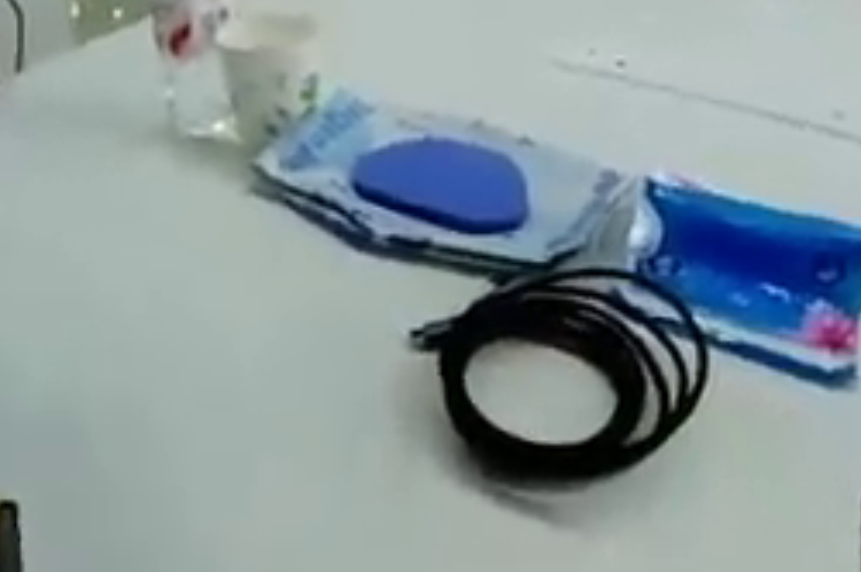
Could a parallel gripper set to 8 cm close around the white paper cup? Answer yes or no.
Yes.
how far away is the blue tissue packet located at <780, 287> from the camera in this shot
Answer in cm.
Around 33.9 cm.
